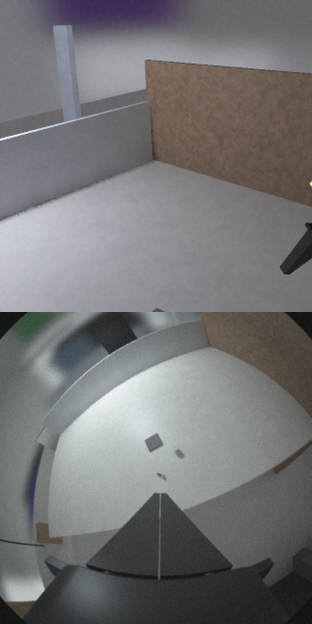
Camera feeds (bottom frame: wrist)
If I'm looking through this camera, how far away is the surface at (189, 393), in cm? 53.2 cm.
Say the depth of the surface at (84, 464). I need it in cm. It's 66.6 cm away.
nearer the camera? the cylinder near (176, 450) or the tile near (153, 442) That would be the cylinder.
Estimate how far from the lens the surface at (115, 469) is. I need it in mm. It's 540 mm away.
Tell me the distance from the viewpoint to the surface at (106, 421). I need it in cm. Somewhere near 72.7 cm.
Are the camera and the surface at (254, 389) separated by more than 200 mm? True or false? true
